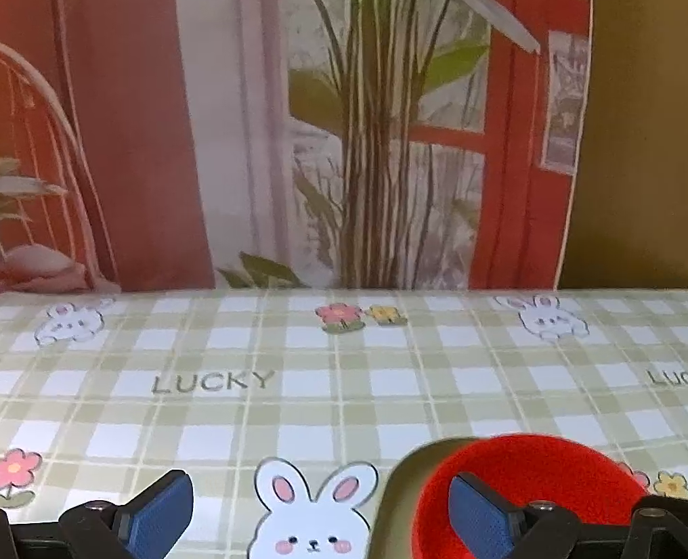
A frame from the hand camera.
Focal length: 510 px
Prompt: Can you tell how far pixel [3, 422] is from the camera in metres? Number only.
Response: 0.301

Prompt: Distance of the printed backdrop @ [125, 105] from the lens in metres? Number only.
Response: 0.401

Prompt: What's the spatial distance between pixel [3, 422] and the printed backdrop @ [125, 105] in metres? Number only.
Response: 0.281

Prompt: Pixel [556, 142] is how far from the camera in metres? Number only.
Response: 0.451

